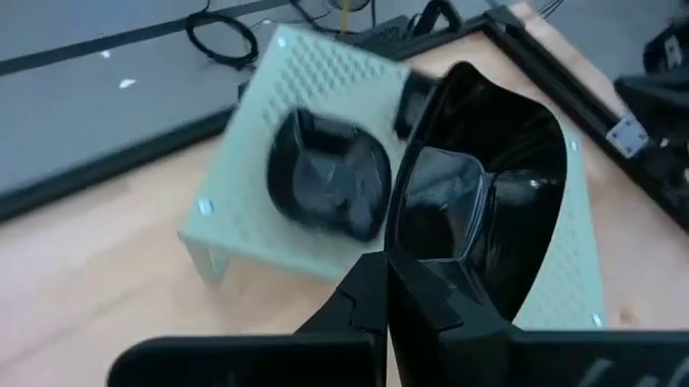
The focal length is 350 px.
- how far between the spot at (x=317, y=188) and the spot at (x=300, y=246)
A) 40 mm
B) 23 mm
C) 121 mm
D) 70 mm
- A) 40 mm
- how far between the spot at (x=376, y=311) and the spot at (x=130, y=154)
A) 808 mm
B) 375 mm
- B) 375 mm
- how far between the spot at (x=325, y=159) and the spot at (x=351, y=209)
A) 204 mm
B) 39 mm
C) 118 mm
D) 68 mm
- B) 39 mm
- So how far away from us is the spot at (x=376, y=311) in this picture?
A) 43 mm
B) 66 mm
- B) 66 mm
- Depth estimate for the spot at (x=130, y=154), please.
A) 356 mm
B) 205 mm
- A) 356 mm
